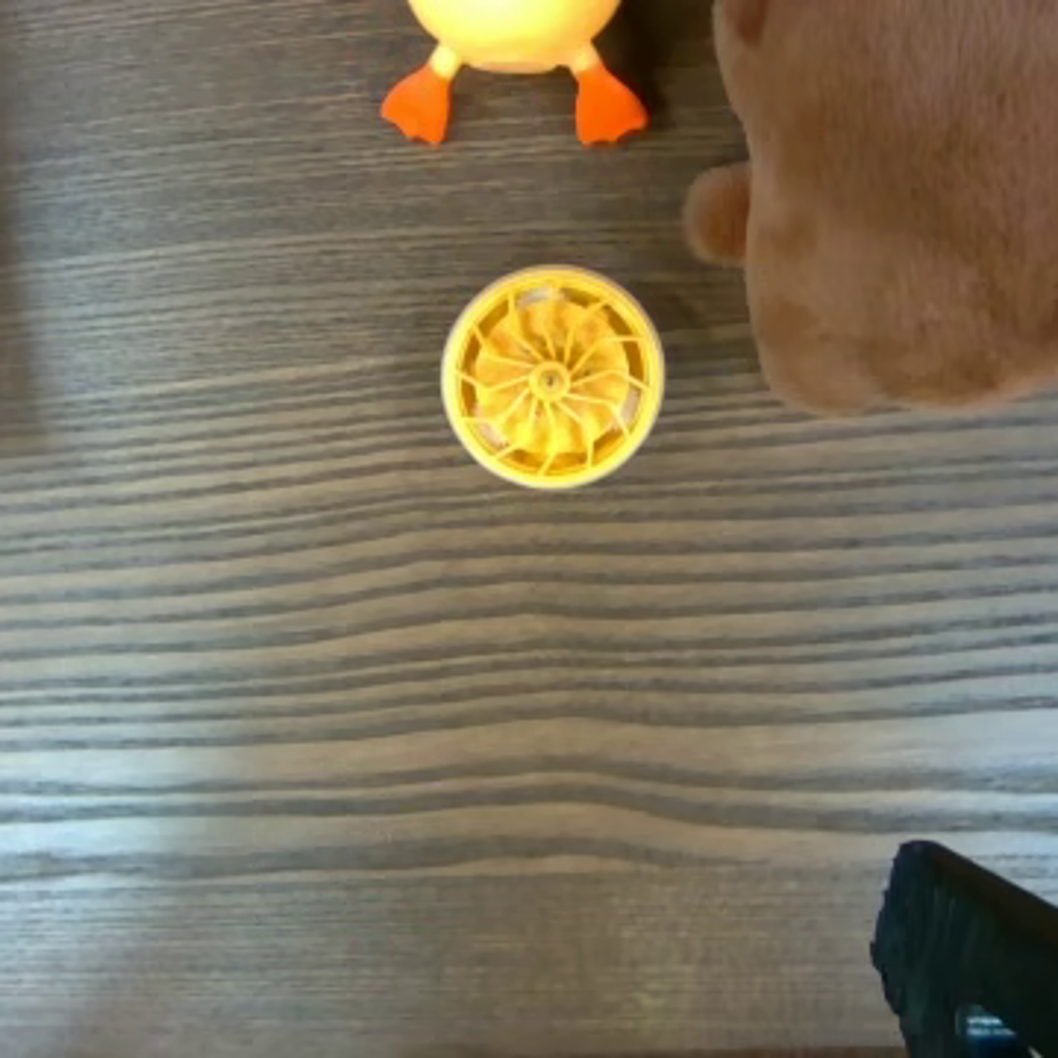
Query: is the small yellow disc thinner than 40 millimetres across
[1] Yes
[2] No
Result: [2] No
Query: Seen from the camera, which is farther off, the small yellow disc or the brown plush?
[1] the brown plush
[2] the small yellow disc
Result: [2] the small yellow disc
